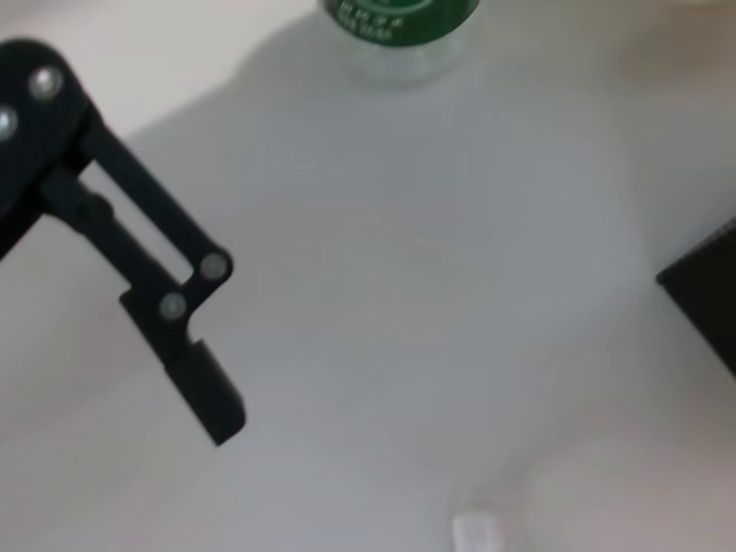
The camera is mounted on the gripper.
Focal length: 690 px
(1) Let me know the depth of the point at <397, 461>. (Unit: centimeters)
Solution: Approximately 23.2 cm.
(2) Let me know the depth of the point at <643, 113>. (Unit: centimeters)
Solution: Approximately 25.6 cm.
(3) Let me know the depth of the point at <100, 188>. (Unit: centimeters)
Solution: Approximately 25.5 cm.
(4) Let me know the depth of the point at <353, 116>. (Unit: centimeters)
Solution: Approximately 25.8 cm.
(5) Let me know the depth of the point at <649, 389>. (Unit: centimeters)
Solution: Approximately 23.5 cm.
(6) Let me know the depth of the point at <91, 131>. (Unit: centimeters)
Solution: Approximately 13.2 cm.
